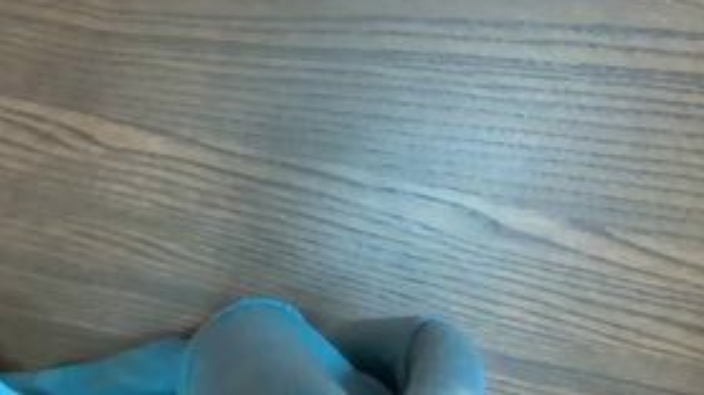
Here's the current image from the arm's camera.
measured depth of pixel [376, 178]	40.5cm
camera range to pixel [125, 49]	40.0cm
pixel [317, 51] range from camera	40.7cm
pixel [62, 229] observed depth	39.3cm
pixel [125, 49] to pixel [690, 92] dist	28.2cm
